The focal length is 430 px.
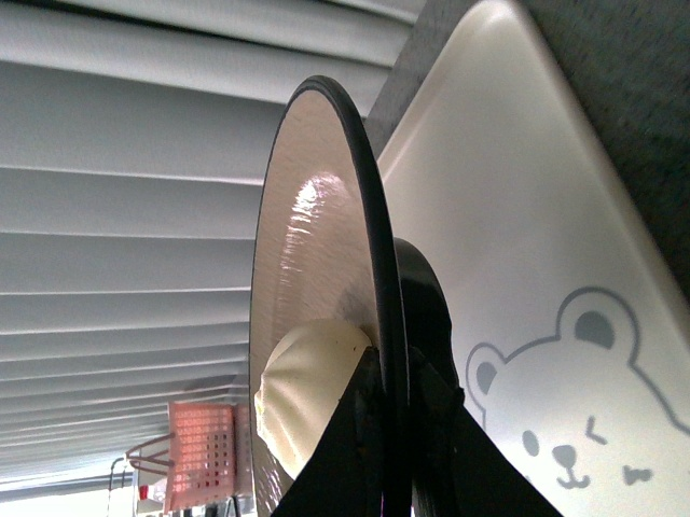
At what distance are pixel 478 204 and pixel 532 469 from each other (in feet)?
0.41

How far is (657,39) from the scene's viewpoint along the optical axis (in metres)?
0.14

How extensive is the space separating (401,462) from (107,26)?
323mm

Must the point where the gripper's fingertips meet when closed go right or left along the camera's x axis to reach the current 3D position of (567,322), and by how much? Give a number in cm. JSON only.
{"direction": "right", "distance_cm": 7.7}

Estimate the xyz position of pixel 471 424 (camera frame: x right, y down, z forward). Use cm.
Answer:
(2.2, 2.8, 7.3)

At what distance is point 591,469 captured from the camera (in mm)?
150

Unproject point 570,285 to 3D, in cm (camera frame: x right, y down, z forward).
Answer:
(8.6, 0.8, 16.2)

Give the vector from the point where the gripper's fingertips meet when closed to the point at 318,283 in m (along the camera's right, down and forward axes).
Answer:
(-0.020, -0.014, 0.091)

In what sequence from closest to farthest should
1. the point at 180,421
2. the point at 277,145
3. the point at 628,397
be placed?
the point at 628,397 → the point at 277,145 → the point at 180,421

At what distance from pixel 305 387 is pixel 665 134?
137 millimetres

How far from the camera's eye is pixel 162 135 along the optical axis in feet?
1.22

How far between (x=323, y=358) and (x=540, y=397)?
0.10m

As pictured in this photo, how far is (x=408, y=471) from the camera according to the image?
0.08 metres

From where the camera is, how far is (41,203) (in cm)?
43.1

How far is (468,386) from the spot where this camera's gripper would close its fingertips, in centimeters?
13.8

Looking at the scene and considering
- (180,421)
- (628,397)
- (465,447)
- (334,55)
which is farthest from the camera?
(180,421)

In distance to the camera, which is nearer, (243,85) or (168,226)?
(243,85)

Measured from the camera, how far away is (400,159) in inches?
11.83

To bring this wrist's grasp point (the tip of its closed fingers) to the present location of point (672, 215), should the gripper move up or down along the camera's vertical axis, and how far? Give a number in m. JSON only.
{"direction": "up", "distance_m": 0.037}

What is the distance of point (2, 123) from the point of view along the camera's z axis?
1.099ft

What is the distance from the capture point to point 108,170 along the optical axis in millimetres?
373

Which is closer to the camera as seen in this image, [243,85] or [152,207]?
[243,85]

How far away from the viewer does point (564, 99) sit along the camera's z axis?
0.17 metres

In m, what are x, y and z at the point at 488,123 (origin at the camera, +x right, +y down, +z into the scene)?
(0.071, -0.070, 0.212)

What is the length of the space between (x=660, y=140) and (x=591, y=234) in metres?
0.04

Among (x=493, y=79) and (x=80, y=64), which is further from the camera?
(x=80, y=64)

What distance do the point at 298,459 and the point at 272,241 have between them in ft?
0.41
